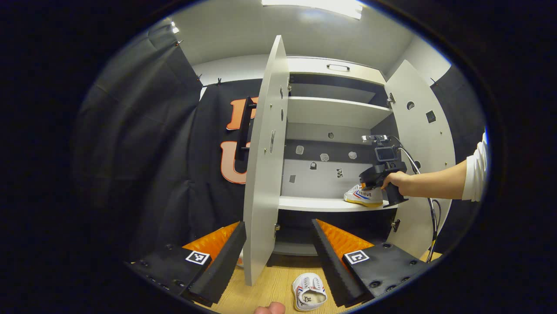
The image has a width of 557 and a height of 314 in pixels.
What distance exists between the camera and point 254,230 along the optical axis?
0.639 feet

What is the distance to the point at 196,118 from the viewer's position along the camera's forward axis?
2.932 feet

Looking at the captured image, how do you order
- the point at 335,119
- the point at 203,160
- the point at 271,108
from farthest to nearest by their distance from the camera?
the point at 203,160 → the point at 335,119 → the point at 271,108

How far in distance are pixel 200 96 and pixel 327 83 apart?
103.6cm

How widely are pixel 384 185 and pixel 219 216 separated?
1069mm

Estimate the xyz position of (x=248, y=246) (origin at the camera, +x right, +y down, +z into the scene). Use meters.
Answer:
(-0.046, 0.154, 0.176)

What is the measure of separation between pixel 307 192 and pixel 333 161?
23.7 cm

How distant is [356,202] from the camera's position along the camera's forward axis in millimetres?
453

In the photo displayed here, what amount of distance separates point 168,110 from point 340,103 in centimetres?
94.4

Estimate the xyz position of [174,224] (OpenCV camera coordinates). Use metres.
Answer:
(-0.655, 0.466, 0.600)

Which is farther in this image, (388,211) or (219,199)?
(219,199)

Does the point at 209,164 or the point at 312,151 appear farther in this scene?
the point at 209,164

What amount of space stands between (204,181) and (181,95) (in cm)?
73.8

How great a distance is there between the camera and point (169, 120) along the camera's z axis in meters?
0.630

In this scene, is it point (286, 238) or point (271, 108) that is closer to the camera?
point (271, 108)

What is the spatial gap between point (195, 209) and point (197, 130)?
25.65 inches

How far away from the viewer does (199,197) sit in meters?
0.860

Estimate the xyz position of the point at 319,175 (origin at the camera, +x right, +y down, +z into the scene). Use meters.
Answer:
(0.217, 0.095, 0.706)

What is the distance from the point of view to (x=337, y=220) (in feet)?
2.021

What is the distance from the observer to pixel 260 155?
8.36 inches

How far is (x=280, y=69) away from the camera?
316 mm

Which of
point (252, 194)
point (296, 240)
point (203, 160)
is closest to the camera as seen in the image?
point (252, 194)

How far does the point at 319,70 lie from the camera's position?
0.504 m
